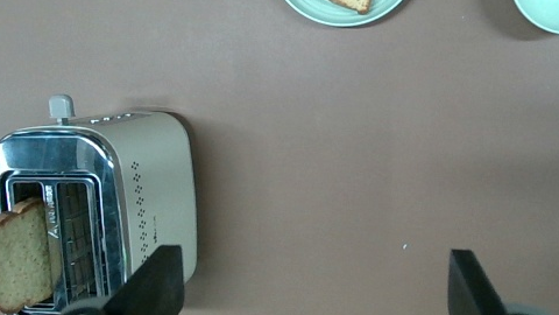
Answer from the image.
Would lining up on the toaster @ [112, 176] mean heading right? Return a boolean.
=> False
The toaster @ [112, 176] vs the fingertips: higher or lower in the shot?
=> Higher
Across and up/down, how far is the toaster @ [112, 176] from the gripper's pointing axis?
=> Left by 22.8 centimeters, down by 3.9 centimeters
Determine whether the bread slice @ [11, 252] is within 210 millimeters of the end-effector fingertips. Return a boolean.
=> False
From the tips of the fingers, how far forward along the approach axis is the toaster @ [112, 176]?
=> 29.2 centimeters
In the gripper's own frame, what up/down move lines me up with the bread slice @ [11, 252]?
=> Down by 11.5 centimeters
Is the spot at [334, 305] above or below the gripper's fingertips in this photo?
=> Below
